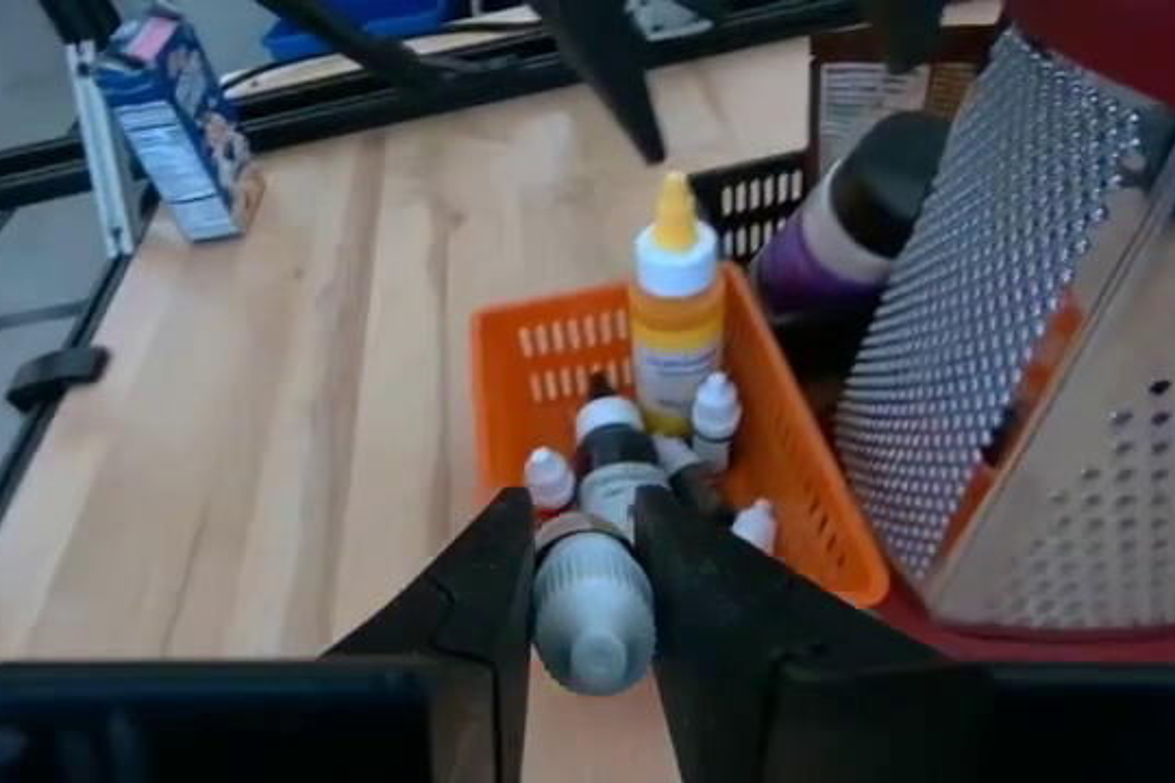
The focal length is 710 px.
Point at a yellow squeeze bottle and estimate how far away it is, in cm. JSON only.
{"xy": [677, 283], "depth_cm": 24.0}
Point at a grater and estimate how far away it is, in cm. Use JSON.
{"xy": [1021, 409], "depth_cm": 16.7}
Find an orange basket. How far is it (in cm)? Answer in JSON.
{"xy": [547, 340], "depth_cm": 30.5}
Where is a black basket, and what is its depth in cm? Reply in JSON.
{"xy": [751, 194], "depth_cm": 34.3}
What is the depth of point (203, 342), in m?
0.415
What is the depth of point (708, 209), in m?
0.347
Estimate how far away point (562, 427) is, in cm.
32.1
